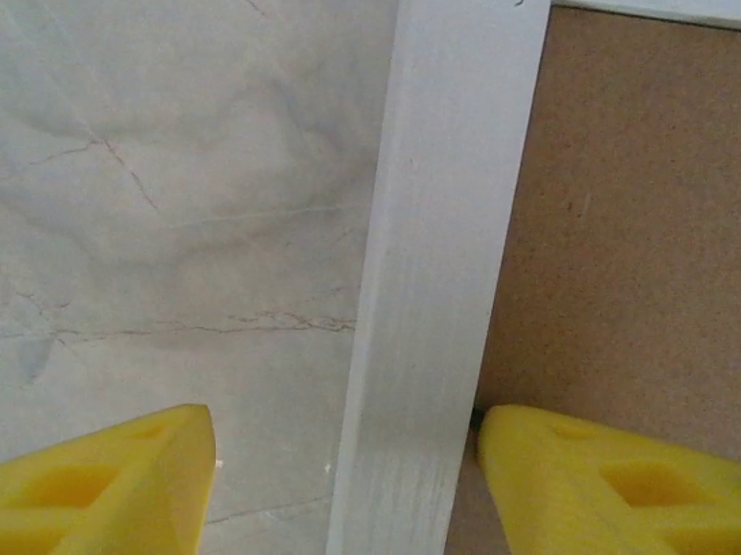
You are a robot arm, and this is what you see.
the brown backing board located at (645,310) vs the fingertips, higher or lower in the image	higher
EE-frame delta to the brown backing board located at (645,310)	4.9 cm to the right; 2.1 cm up; 0.7 cm forward
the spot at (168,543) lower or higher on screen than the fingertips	lower
